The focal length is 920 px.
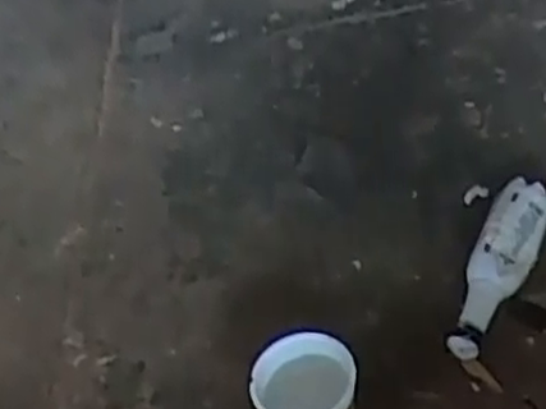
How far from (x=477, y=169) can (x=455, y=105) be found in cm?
10.6

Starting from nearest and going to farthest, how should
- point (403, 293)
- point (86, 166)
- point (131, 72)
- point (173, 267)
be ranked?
1. point (403, 293)
2. point (173, 267)
3. point (86, 166)
4. point (131, 72)

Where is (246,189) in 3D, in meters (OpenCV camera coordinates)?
(-0.031, -0.018, 1.109)

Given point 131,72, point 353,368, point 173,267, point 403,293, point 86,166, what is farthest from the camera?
point 131,72

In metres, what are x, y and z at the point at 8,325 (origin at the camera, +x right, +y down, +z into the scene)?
(-0.287, 0.132, 1.051)

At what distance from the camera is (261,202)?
109.8 cm

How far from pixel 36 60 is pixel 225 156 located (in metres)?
0.406

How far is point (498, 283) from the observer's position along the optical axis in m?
0.893

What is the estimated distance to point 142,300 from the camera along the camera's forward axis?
1.048m

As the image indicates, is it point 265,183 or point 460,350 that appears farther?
point 265,183

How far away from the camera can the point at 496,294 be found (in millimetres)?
889

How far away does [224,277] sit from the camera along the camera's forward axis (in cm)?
101.2

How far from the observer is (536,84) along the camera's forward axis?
110.4 cm

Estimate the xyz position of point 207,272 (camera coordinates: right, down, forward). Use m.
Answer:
(-0.071, 0.076, 1.040)

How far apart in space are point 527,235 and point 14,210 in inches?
25.13

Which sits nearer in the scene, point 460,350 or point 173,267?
point 460,350

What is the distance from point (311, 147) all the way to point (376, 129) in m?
0.084

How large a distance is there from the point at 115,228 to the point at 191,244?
0.099 meters

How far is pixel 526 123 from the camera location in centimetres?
106.8

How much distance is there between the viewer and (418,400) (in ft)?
2.833

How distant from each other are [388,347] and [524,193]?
0.216 m

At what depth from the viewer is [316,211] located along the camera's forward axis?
3.541 feet

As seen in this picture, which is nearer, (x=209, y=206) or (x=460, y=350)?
(x=460, y=350)
